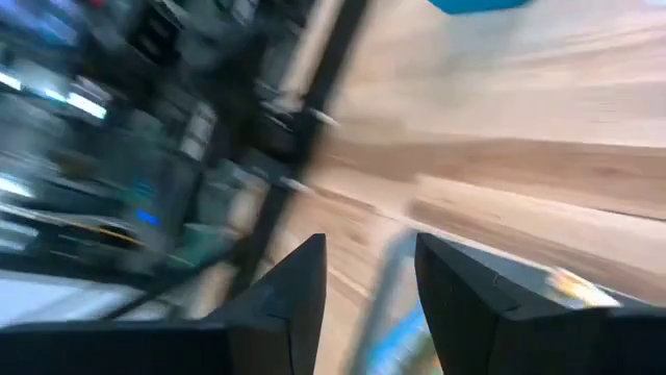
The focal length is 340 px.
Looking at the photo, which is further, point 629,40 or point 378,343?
point 378,343

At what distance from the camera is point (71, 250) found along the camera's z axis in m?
2.597

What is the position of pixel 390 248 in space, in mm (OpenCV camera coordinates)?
(53, 60, 339)

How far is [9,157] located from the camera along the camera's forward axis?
219.6cm

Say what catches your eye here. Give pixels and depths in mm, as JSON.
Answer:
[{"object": "pale grey strip", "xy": [387, 273], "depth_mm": 332}, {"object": "wooden table", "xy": [521, 115], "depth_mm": 275}, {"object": "dark frame post", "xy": [335, 52], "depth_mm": 546}]

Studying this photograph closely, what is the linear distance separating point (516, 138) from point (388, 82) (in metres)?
0.197

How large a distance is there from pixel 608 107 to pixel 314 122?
37.2cm

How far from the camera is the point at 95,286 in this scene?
8.824ft

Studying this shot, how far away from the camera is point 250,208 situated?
61.7cm

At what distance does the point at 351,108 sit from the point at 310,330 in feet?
1.392

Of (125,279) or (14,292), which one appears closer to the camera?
(14,292)

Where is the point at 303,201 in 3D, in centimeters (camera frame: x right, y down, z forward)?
(-5.1, 1.9, 49.4)

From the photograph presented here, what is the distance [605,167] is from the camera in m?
0.219

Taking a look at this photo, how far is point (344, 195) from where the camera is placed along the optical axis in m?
0.424

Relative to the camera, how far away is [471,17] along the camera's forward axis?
1.155 feet

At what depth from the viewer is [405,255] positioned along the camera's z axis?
322mm

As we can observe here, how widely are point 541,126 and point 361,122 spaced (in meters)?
0.228

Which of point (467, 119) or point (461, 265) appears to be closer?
point (461, 265)
